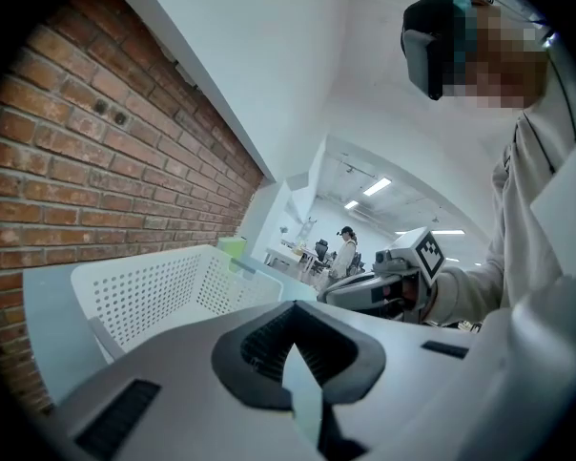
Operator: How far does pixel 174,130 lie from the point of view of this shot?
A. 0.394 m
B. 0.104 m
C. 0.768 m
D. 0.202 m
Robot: A
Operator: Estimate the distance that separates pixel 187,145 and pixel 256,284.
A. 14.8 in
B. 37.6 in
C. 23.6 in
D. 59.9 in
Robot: C
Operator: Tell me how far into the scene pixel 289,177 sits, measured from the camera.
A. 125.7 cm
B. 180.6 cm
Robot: A
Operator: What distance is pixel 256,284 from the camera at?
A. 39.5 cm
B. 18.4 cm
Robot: A
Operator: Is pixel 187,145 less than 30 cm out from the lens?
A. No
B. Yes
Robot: A
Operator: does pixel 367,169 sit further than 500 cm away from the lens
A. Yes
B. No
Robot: B
